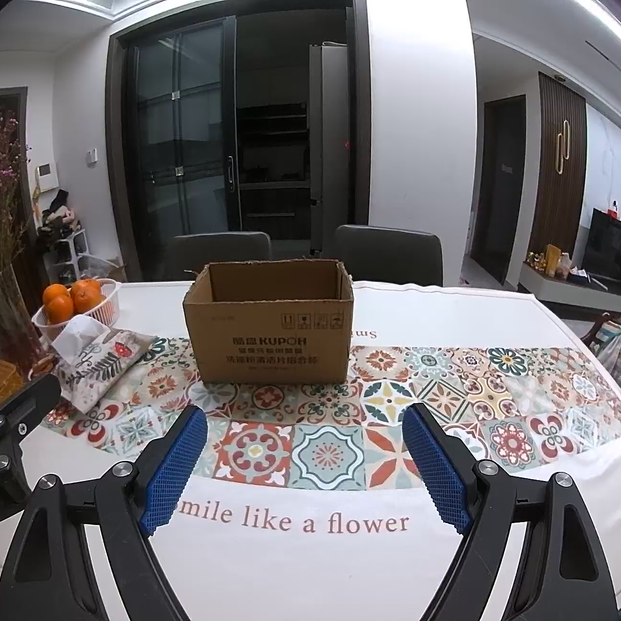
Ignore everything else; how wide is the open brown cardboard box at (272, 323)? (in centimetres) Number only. 23.1
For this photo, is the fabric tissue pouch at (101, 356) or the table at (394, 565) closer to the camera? table
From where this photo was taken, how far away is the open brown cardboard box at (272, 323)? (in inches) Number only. 15.3
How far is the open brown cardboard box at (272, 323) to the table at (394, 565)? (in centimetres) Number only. 33.1
